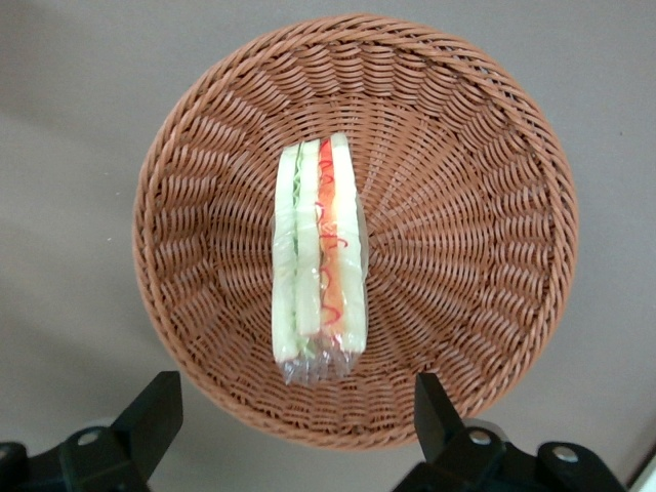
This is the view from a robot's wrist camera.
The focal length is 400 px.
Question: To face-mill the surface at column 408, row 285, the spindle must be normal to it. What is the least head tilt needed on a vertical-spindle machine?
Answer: 5°

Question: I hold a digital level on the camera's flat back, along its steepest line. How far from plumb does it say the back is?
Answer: 78°

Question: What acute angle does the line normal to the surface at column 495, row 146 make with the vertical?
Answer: 67°

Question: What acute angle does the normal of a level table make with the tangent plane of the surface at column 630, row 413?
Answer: 90°

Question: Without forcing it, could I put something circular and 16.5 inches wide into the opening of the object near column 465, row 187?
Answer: no

